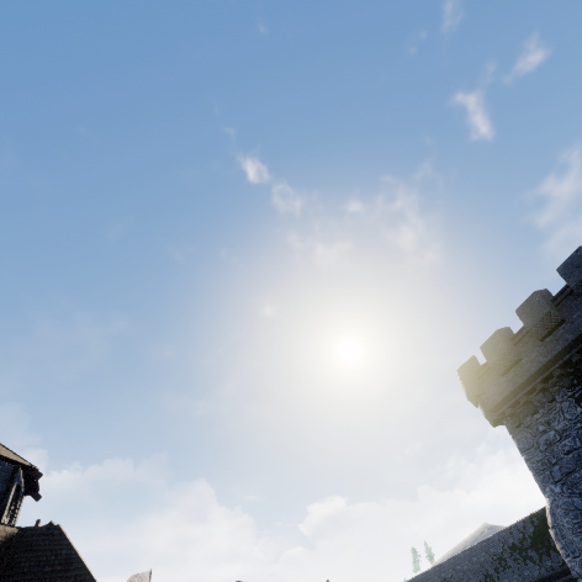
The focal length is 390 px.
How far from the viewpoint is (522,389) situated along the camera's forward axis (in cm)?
1664

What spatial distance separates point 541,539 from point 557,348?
972 cm

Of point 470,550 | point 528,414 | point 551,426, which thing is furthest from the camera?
point 470,550

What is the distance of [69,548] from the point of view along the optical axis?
16567mm

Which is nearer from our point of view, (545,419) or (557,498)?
(557,498)

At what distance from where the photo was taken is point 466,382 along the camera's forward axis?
19.1 meters

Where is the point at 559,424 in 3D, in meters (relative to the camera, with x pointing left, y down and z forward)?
(-11.33, 5.70, 15.03)

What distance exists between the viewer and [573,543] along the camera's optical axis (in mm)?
12831

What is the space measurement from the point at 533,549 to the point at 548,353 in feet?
33.1

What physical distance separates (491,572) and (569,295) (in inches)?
605

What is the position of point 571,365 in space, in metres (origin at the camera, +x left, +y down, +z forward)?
(-11.81, 3.20, 15.19)

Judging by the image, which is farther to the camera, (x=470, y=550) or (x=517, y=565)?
(x=470, y=550)

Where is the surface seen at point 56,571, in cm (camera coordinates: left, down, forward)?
(911, 1112, 1535)

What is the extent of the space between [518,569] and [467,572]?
3634 mm

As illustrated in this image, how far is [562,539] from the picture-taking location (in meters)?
13.3

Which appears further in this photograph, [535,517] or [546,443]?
[535,517]

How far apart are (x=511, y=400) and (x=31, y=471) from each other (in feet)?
75.7

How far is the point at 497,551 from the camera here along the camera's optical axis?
61.5ft

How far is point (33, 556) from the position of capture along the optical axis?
1590 centimetres

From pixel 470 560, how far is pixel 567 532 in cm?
939

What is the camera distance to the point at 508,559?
1808cm

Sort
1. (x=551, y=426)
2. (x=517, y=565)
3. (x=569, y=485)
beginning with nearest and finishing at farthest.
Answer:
(x=569, y=485) < (x=551, y=426) < (x=517, y=565)

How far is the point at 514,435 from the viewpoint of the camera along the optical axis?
1681 cm
